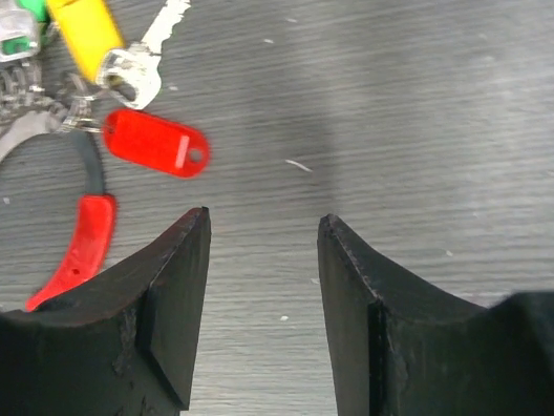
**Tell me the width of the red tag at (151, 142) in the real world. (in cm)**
2.1 cm

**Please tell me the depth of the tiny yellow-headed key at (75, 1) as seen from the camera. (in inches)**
7.2 in

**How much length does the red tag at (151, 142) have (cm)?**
4.9 cm

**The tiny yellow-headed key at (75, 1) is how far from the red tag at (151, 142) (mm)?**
65 mm

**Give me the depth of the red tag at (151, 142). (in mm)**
193 mm

